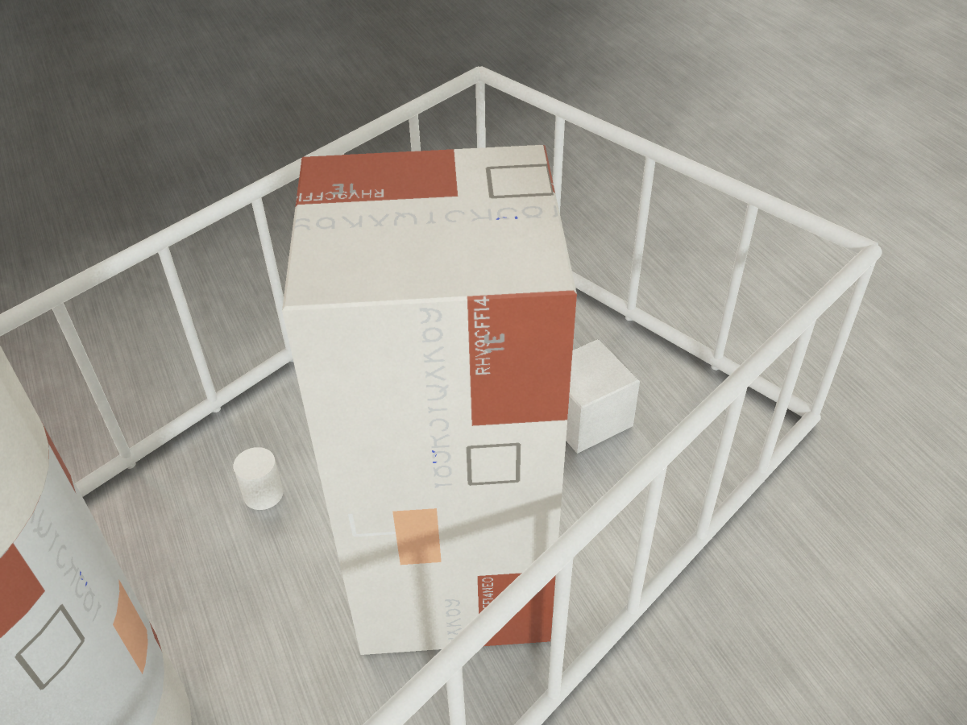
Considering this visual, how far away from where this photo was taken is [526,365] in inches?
10.09

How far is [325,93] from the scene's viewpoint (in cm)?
68.2

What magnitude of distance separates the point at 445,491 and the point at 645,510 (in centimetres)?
7.5

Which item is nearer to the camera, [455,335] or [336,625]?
[455,335]

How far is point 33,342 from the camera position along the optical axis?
498 mm

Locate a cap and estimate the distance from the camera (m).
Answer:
[258, 478], 0.402 m

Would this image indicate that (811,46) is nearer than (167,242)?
No

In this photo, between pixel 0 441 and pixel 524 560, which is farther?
pixel 524 560

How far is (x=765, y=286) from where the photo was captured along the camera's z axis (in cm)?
52.2

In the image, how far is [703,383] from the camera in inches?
18.47

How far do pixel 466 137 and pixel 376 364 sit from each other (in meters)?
0.42

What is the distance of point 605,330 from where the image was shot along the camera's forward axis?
0.50 m

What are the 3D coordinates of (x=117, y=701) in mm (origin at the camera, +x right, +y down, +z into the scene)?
(-113, 104, 283)

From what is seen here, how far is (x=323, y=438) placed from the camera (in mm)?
272

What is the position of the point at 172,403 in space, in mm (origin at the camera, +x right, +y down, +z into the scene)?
(-157, 21, 465)

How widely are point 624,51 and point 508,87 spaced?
0.29 meters

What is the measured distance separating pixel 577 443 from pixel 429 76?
1.242ft

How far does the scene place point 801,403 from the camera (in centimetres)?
44.7
